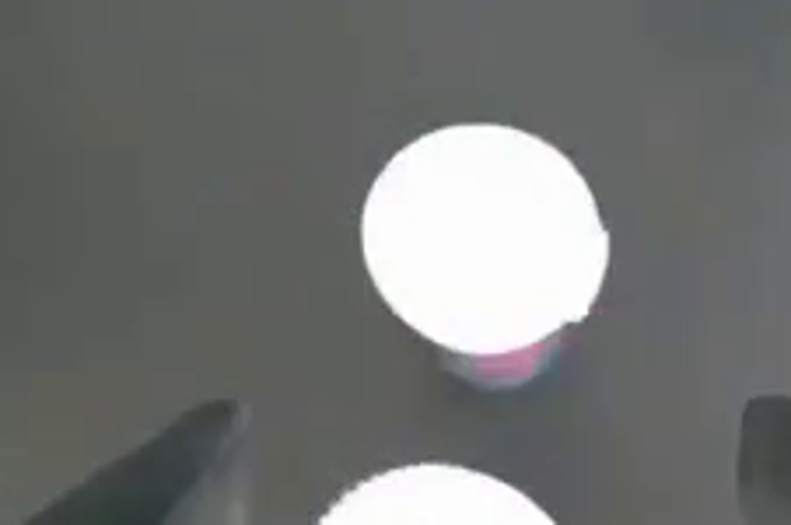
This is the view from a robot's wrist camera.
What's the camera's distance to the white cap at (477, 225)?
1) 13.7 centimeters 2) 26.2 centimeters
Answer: 1) 13.7 centimeters
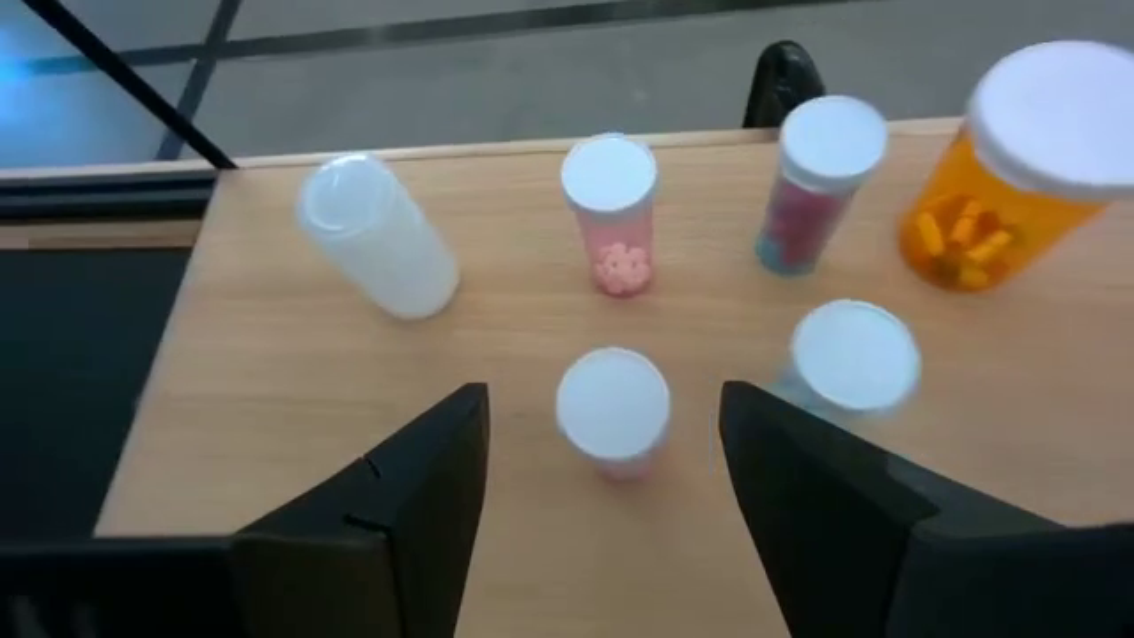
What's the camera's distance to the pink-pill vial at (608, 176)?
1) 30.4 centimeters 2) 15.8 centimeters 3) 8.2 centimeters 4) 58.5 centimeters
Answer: 2) 15.8 centimeters
